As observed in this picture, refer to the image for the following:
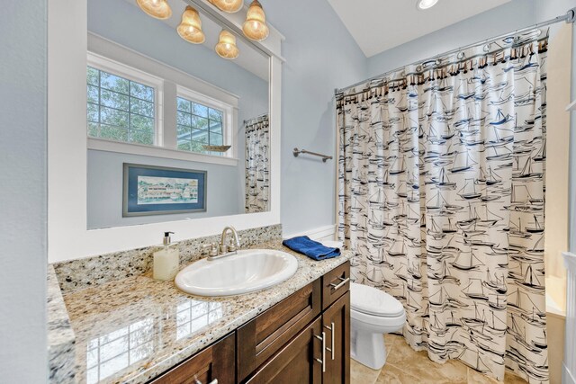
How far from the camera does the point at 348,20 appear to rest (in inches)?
85.2

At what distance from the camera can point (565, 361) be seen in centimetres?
130

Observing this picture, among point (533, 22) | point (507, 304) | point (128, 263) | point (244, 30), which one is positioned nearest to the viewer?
point (128, 263)

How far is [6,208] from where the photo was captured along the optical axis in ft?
0.81

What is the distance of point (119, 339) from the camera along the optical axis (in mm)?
503

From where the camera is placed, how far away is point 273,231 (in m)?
1.45

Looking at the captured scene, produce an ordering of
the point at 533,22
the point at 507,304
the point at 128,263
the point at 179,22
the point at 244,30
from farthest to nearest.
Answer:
the point at 533,22
the point at 507,304
the point at 244,30
the point at 179,22
the point at 128,263

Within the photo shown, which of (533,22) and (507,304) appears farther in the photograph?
(533,22)

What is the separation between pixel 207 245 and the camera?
3.52 ft

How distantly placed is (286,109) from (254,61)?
1.16ft

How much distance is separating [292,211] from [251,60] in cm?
99

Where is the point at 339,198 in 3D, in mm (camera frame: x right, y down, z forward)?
(476, 58, 2117)

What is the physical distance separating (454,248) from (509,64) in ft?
3.96

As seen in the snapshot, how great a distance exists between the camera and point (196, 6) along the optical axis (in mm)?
1087

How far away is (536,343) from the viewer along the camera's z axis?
52.8 inches

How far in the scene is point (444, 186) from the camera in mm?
1609

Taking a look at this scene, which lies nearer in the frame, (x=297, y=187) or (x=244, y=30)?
(x=244, y=30)

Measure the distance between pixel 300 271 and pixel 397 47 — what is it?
2.69 metres

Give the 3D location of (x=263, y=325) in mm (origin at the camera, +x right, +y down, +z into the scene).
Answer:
(-75, 408, 700)

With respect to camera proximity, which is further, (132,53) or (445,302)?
(445,302)

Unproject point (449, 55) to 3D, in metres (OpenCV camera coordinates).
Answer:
(1.11, -0.94, 1.59)

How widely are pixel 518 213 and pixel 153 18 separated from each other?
2.19 meters

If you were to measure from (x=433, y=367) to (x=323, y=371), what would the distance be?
1082 mm
